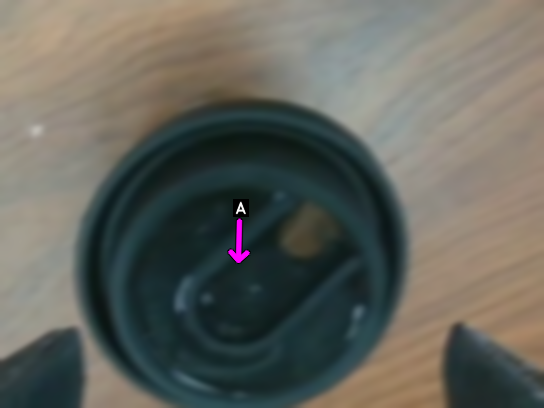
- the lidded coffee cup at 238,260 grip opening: 8.8 cm
